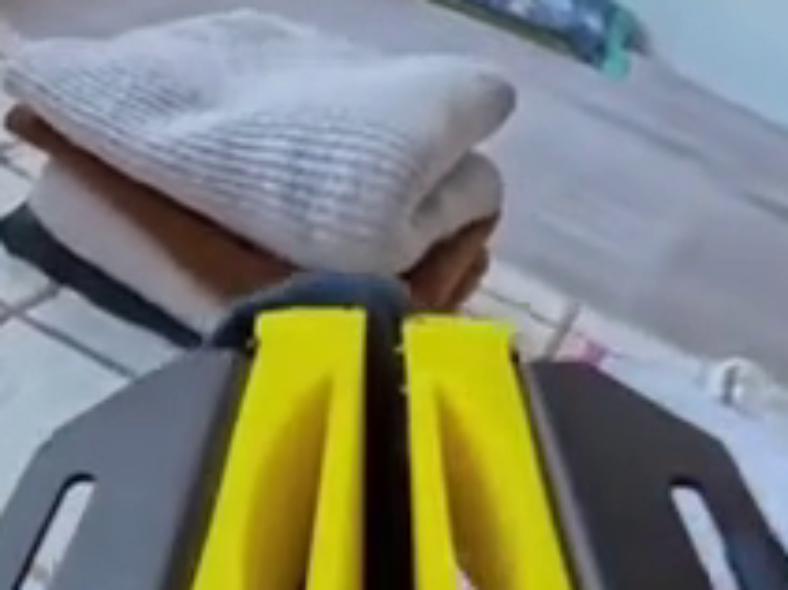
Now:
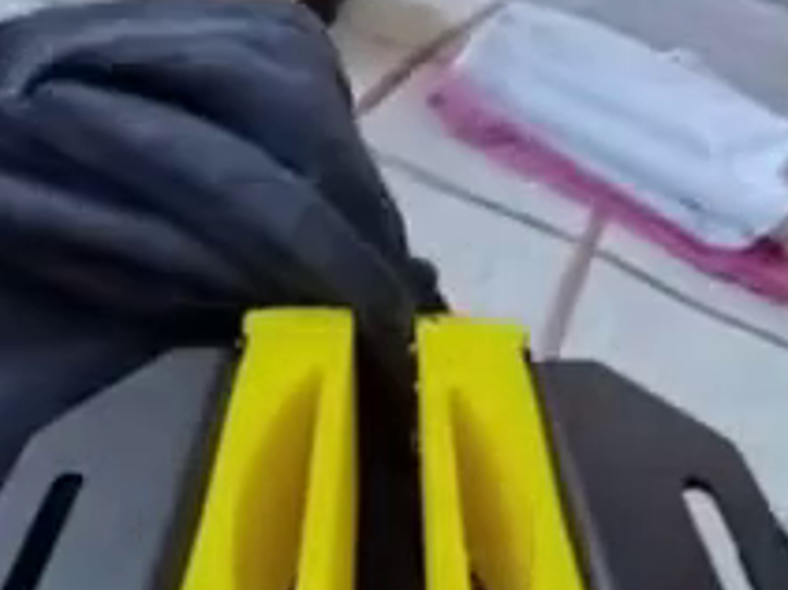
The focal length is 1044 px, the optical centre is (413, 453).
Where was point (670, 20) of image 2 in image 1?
[724, 297]
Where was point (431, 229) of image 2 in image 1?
out of view
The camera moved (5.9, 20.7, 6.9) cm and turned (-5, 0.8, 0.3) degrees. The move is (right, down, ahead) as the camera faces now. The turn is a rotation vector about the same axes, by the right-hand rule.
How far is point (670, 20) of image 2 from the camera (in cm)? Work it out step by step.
In image 1: (724, 297)
Lens distortion: too large to triangulate
Depth by eye ≈ 113.6 cm
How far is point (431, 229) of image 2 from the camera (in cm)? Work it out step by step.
In image 1: out of view, so can't triangulate
Depth by eye ≈ 59.4 cm
